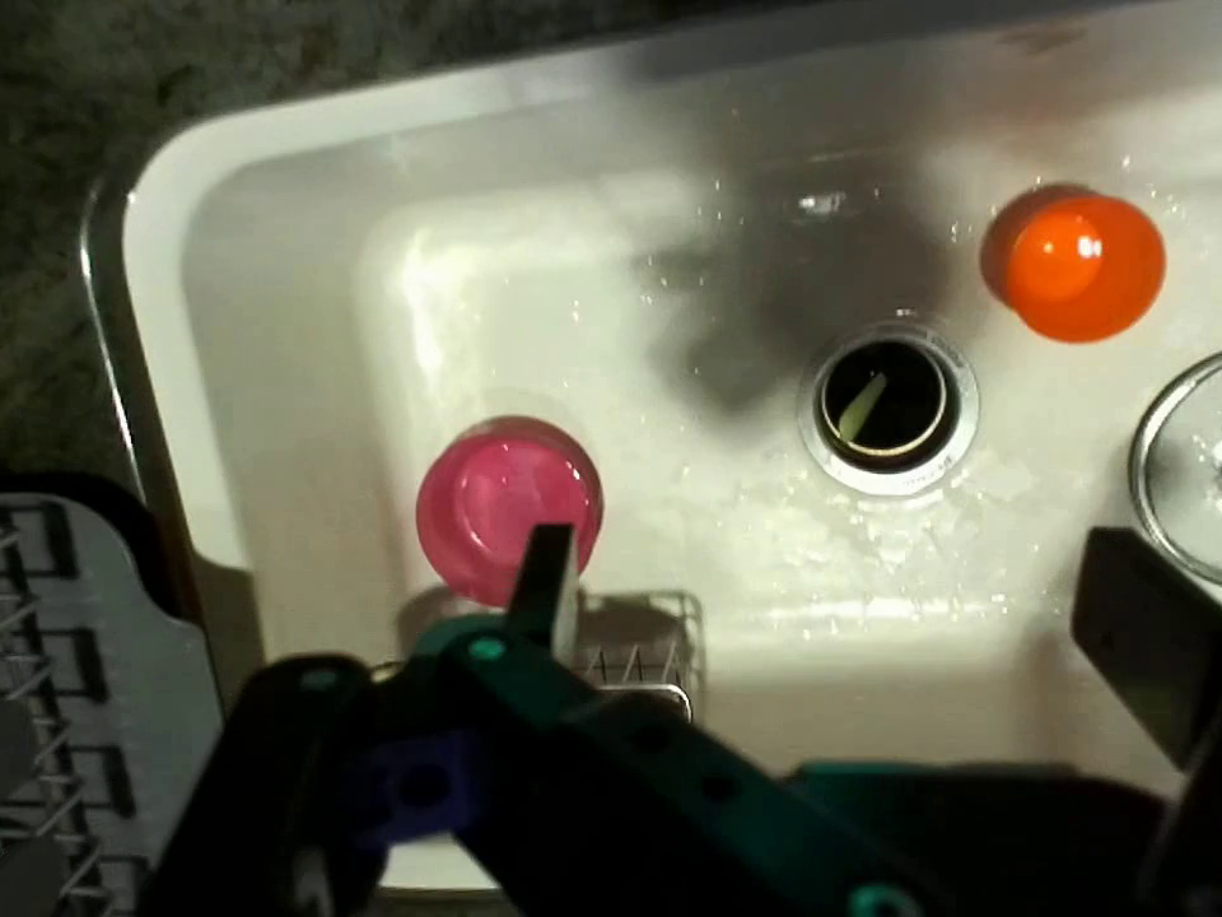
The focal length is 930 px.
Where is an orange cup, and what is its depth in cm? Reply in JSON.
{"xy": [1087, 269], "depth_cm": 47.8}
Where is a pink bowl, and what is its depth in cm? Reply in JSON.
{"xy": [505, 503], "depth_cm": 64.6}
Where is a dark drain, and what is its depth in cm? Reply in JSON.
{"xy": [889, 480], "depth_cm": 61.2}
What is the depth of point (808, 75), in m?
0.458
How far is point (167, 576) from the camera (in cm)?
45.1
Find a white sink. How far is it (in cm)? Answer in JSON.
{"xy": [844, 687], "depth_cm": 62.6}
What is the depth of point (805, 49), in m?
0.427
